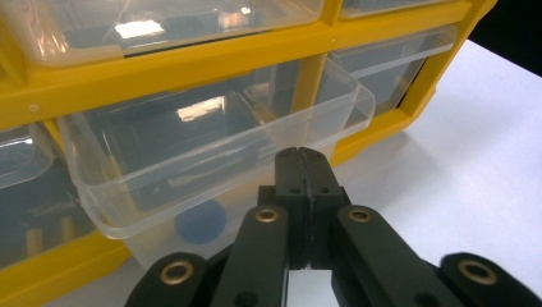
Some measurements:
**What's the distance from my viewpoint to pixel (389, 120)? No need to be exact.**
Looks like 10 in.

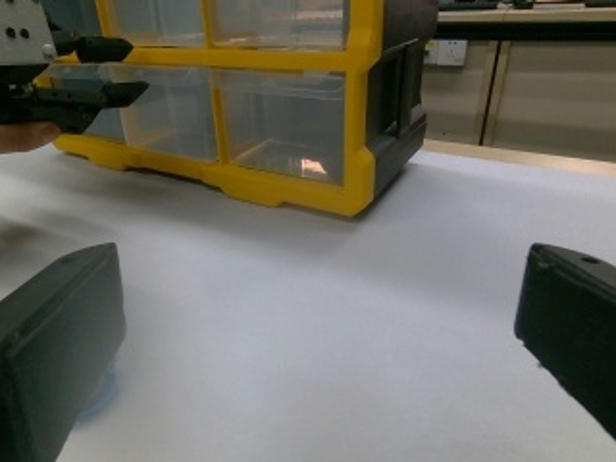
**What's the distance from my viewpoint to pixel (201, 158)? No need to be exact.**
Looks like 15 in.

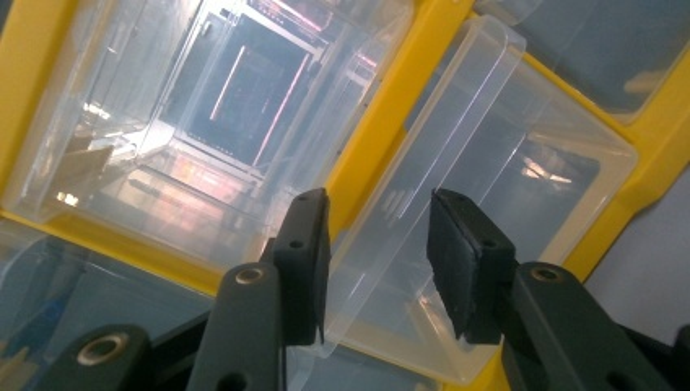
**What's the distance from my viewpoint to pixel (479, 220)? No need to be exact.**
Looks like 3 in.

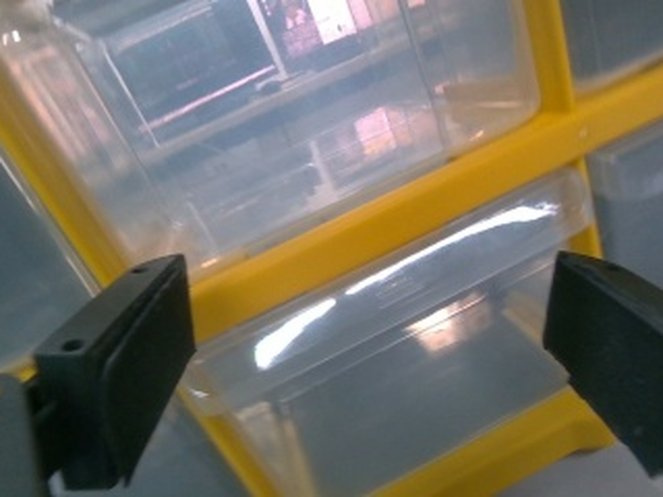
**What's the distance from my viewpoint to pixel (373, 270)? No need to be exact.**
Looks like 5 in.

